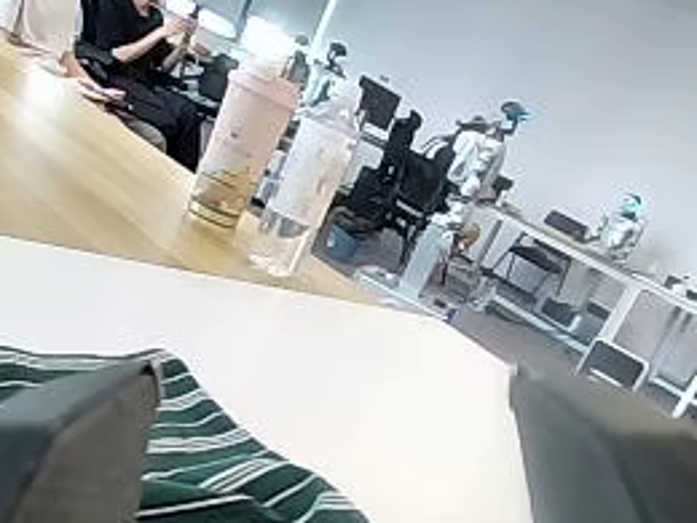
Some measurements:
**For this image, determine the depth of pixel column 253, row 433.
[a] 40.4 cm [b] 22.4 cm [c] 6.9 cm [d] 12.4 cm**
a

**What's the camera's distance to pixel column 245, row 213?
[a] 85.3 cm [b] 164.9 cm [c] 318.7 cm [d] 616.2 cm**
a

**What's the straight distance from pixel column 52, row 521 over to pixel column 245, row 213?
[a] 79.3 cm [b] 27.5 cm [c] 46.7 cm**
a

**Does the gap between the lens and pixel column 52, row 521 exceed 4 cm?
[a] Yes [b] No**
a

